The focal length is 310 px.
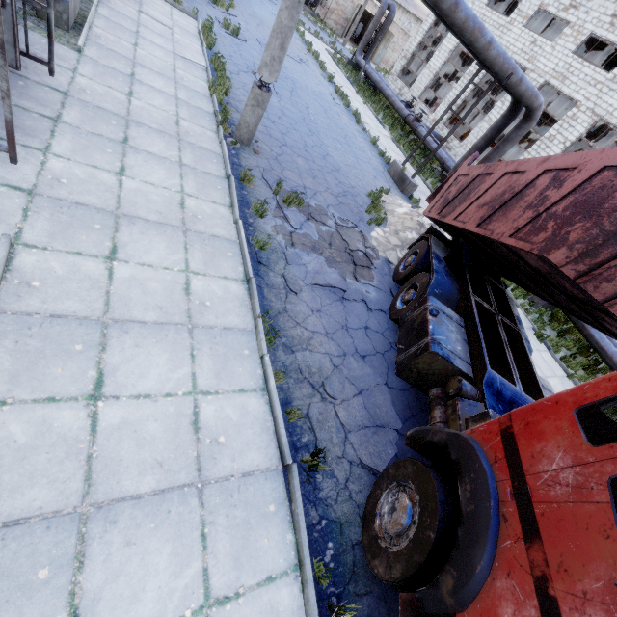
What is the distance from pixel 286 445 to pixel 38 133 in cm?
614

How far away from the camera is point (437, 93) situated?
1265 inches

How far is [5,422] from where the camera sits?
2.78m

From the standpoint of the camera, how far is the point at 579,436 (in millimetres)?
2342

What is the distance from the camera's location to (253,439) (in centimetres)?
387

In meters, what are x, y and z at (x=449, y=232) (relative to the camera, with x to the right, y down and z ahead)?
(3.74, -2.01, 8.18)

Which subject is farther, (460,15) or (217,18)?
(217,18)

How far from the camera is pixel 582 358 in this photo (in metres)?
13.4

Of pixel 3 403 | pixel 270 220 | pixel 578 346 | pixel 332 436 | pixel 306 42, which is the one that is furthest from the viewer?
pixel 306 42

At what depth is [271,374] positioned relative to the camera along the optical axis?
14.4 ft

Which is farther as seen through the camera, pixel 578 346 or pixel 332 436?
pixel 578 346

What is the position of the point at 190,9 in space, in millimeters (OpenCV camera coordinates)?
(-5045, -12788, 13180)

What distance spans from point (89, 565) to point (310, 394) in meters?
2.96

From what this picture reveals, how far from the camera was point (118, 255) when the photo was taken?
4.38 m

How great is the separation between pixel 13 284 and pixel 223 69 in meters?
9.60

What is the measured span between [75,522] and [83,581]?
44 cm

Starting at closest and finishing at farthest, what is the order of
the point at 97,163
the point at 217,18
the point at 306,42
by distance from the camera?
the point at 97,163 < the point at 217,18 < the point at 306,42

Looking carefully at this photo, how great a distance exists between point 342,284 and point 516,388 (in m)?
3.53

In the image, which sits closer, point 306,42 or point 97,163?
point 97,163

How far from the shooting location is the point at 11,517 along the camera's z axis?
2.48m

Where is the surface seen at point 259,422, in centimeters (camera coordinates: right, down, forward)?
(-64, 149, 404)

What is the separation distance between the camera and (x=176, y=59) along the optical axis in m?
9.41

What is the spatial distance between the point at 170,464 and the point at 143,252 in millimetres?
3034
